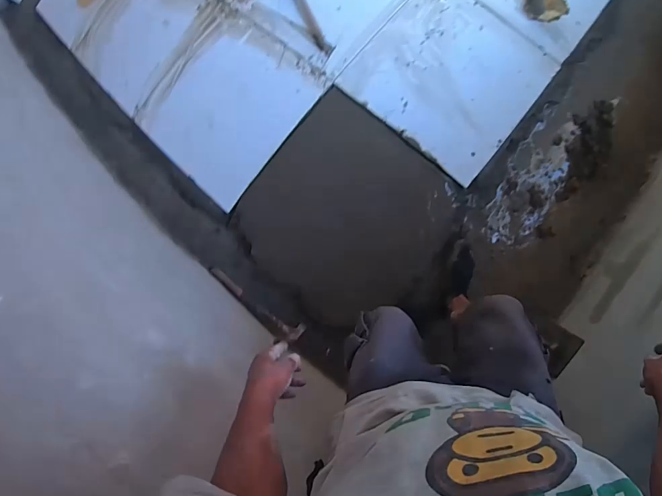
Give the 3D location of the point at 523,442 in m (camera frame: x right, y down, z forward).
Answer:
(0.137, 0.149, 0.260)

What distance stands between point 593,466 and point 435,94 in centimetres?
110.0

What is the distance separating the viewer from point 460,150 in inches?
44.00

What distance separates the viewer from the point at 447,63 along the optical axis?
109.8 cm

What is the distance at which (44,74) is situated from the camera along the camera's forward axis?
1.338 metres

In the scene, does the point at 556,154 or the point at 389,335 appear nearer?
the point at 389,335

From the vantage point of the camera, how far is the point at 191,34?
1.224 metres

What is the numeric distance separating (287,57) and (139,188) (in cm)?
65.2

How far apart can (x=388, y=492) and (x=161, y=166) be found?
4.235ft

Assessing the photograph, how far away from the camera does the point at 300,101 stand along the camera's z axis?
116.6cm

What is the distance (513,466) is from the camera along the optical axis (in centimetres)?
23.1

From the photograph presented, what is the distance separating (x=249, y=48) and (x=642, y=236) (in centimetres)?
131.0

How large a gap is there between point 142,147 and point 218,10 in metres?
0.532

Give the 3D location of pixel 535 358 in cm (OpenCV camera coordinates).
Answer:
(32.5, 18.8, 59.6)

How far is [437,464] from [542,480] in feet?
0.263

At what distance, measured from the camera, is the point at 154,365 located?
68.6 centimetres

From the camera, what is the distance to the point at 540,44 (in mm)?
1046

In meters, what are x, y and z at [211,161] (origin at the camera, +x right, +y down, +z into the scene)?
(-0.377, -0.261, 1.236)

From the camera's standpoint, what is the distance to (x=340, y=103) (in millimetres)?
1160
